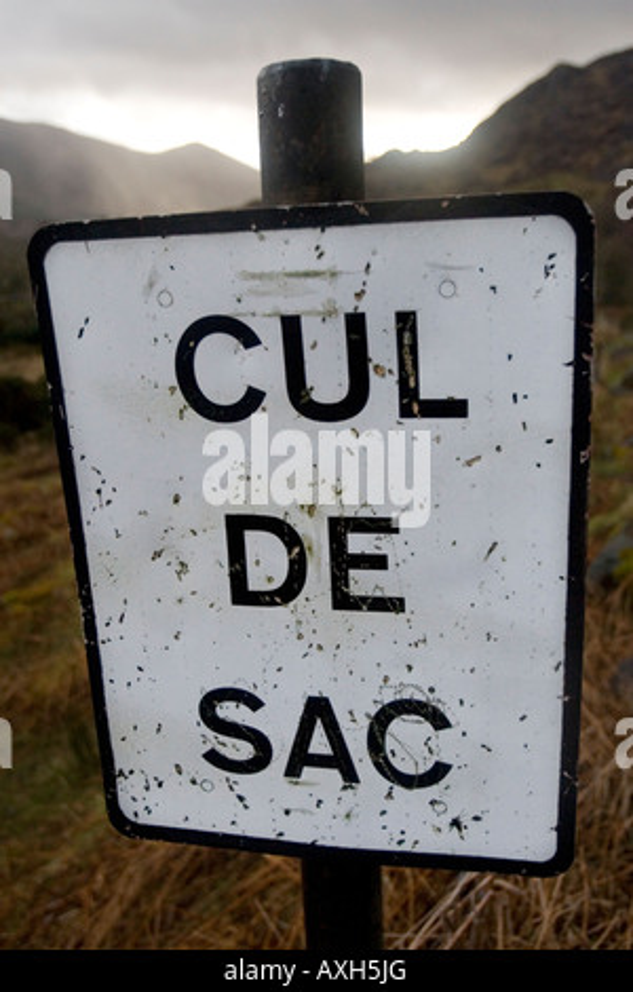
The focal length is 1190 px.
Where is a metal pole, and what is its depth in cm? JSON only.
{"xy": [290, 180], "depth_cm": 98.3}
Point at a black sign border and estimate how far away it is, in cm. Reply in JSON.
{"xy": [579, 478], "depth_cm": 91.5}
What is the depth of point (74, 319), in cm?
98.6
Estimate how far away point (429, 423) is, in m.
0.927
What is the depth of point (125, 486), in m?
1.008
